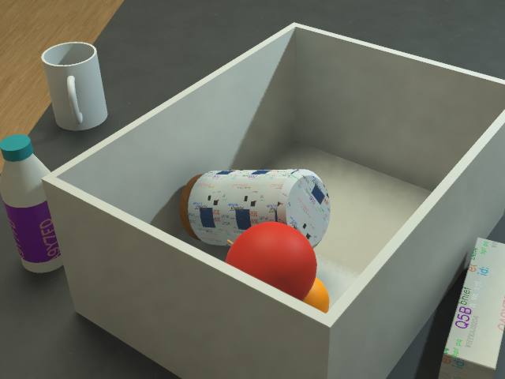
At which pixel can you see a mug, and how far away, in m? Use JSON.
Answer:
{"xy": [75, 85], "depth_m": 0.963}

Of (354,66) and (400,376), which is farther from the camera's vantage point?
(354,66)

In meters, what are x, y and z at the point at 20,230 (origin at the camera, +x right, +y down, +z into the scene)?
(-0.244, 0.043, 0.736)

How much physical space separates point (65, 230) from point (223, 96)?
247mm

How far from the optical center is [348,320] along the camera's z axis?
0.501 metres

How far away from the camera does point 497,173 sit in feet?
2.385

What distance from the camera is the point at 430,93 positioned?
79.5cm

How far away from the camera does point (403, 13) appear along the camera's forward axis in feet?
4.278

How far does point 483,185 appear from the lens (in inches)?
27.35

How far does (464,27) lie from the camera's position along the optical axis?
1.247 metres

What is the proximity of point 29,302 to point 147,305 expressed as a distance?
0.182m

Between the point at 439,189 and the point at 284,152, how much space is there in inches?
14.52

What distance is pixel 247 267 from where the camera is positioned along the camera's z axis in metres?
0.586

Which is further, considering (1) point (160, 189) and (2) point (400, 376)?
(1) point (160, 189)

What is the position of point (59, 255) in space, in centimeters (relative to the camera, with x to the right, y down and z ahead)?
(-21.2, 7.2, 77.1)

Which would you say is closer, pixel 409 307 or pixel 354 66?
pixel 409 307

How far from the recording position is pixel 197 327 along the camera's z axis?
0.586 m

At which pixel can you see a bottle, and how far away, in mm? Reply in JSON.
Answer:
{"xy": [28, 205], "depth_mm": 716}

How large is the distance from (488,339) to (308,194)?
0.697ft
